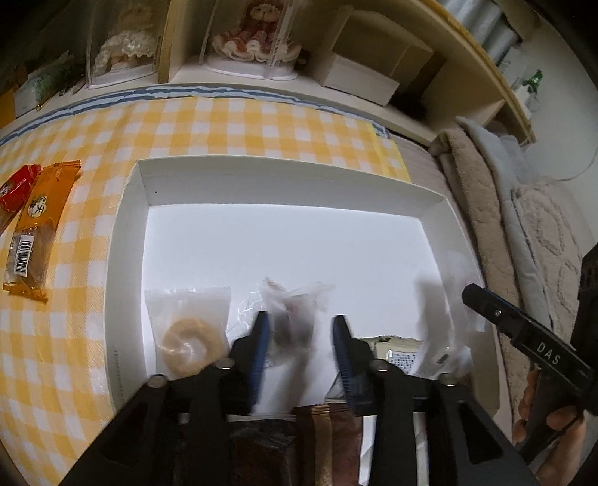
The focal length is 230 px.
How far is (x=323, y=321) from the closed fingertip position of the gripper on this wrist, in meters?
0.02

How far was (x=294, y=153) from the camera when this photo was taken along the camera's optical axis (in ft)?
0.61

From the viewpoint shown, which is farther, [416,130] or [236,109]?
[416,130]

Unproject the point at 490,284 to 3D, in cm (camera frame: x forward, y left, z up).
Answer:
(28.9, -30.7, -3.6)

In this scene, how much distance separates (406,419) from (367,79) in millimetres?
438

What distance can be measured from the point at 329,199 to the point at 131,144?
0.17 metres

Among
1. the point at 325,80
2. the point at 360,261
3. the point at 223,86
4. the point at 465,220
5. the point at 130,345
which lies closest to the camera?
the point at 130,345

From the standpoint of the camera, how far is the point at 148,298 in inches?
4.38

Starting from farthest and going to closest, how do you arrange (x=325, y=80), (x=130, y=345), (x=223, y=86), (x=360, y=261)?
(x=325, y=80), (x=223, y=86), (x=360, y=261), (x=130, y=345)

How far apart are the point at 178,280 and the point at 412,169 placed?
0.34 metres

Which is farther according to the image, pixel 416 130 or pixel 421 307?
pixel 416 130

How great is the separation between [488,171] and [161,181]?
451mm

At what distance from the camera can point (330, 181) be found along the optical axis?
0.564ft

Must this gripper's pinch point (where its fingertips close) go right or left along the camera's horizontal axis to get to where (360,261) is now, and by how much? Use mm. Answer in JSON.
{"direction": "right", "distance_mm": 44}

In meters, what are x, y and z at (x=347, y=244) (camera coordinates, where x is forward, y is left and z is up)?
(0.170, -0.035, 0.013)

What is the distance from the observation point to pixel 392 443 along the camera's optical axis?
4.4 cm

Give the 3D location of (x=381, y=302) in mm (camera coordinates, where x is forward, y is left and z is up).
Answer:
(163, -59, -29)

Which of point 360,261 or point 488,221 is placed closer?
point 360,261

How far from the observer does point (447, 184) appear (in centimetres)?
35.6

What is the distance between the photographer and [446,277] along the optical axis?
199 millimetres

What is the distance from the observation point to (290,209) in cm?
16.8

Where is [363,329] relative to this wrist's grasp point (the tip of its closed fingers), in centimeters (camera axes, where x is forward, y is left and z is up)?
(1.9, -4.3, -1.0)

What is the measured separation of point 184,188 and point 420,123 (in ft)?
1.66

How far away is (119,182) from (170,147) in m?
0.05

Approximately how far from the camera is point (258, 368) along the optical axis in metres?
0.08

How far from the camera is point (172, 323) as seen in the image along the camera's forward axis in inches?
4.37

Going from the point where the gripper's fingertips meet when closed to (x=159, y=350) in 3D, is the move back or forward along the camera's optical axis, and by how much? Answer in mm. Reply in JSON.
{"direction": "back", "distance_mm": 27}
